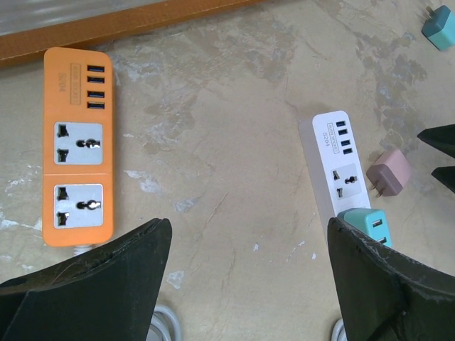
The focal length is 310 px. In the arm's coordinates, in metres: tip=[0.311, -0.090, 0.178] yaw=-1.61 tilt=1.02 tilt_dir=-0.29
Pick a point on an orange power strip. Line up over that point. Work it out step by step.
Orange power strip: pixel (78, 69)
Going straight down, the gripper lands at: (192, 220)
Gap right in the image ~ -0.102 m
Gap up in the image ~ 0.121 m
Image right, in the arm's axes = (cos(yaw), sin(yaw)) = (cos(-1.61), sin(-1.61)) = (-0.039, -0.999)
Image up, in the arm's axes = (-sin(yaw), cos(yaw)) = (0.999, -0.039)
Move = gap right * image right + gap up * image up = -0.102 * (-0.039, -0.999) + 0.121 * (0.999, -0.039) = (0.125, 0.097) m
Target = tip + move = (0.311, -0.090) + (0.125, 0.097) = (0.436, 0.007) m
Length of the move = sqrt(0.125**2 + 0.097**2) = 0.158 m
Lined up before moving (within 0.02 m)? 0.158 >= 0.02, so no
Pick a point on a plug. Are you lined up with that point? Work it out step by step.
Plug: pixel (388, 173)
Going straight down, the gripper lands at: (192, 220)
Gap right in the image ~ 0.223 m
Gap up in the image ~ 0.055 m
Image right, in the arm's axes = (cos(yaw), sin(yaw)) = (cos(-1.61), sin(-1.61)) = (-0.039, -0.999)
Image up, in the arm's axes = (-sin(yaw), cos(yaw)) = (0.999, -0.039)
Move = gap right * image right + gap up * image up = 0.223 * (-0.039, -0.999) + 0.055 * (0.999, -0.039) = (0.046, -0.225) m
Target = tip + move = (0.311, -0.090) + (0.046, -0.225) = (0.357, -0.315) m
Length of the move = sqrt(0.046**2 + (-0.225)**2) = 0.230 m
Lined up (within 0.02 m)? 0.230 >= 0.02, so no
